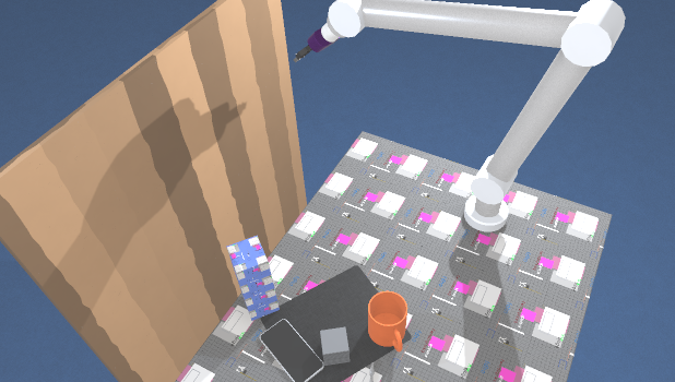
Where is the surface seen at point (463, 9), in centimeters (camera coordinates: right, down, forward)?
(24.9, -35.9, 108.1)

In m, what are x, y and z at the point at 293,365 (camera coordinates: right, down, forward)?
(-0.096, 0.380, 1.201)

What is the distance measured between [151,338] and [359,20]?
1.012m

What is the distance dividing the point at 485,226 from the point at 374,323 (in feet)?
1.403

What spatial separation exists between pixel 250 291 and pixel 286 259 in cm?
21.0

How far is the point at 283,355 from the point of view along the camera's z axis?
47.92 inches

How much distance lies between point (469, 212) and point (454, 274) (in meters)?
0.180

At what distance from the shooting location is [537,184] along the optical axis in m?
2.725

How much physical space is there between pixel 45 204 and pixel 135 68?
1.066 feet

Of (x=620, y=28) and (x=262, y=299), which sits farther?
(x=262, y=299)

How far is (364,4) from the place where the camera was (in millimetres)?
1199

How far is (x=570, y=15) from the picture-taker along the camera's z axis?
975mm

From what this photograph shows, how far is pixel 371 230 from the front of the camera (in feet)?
4.746

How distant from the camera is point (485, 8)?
1062mm

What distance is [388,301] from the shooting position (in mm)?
1241

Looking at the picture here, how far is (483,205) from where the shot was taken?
1.391 m

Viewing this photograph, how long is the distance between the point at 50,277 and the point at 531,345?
3.375 ft

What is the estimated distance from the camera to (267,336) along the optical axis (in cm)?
124.9

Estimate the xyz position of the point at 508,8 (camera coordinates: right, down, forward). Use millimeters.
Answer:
(326, -349, 1043)

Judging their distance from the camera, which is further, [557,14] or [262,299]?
[262,299]
